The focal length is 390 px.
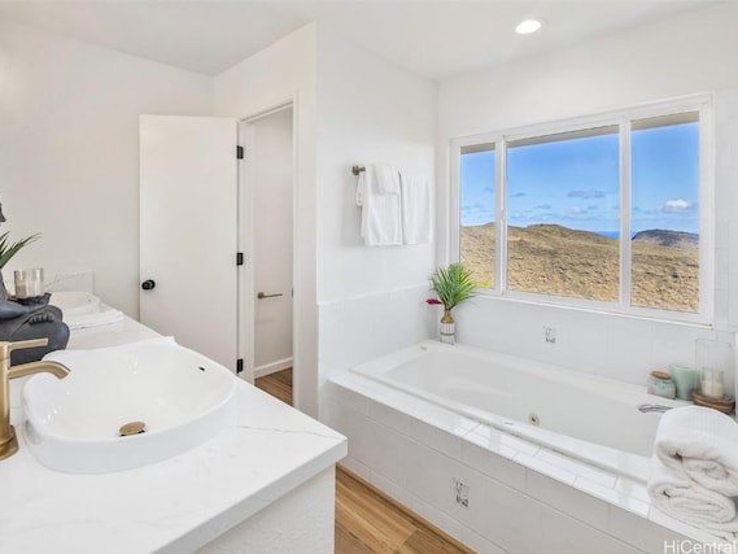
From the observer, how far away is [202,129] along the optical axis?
8.59ft

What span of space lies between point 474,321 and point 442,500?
1414mm

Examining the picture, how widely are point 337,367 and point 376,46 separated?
199 cm

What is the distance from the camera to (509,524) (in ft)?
5.09

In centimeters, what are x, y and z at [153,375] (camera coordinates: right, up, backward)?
(-66, -30, -118)

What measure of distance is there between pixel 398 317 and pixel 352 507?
1.26 metres

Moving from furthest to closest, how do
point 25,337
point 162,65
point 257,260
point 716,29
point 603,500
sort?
point 257,260, point 162,65, point 716,29, point 603,500, point 25,337

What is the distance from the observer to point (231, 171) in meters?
2.71

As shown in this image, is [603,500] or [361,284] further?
[361,284]

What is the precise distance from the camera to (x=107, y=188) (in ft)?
7.93

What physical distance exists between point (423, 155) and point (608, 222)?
1.31 m

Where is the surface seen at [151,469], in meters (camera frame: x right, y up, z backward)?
(-0.40, -0.35, -0.70)

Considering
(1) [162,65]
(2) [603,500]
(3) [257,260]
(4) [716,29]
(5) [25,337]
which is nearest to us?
(5) [25,337]

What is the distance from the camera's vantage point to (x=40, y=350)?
44.0 inches

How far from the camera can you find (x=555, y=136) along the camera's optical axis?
2.60m

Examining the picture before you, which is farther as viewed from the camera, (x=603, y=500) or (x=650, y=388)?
(x=650, y=388)

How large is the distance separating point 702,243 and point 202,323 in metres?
3.00

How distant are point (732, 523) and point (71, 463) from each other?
1.76m

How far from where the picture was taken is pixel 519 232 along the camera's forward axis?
2802mm

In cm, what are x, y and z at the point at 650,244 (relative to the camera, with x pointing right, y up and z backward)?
(161, 19, -230)

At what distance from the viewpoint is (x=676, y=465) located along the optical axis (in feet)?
4.40

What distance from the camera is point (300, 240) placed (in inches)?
91.6

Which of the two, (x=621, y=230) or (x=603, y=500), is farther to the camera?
(x=621, y=230)
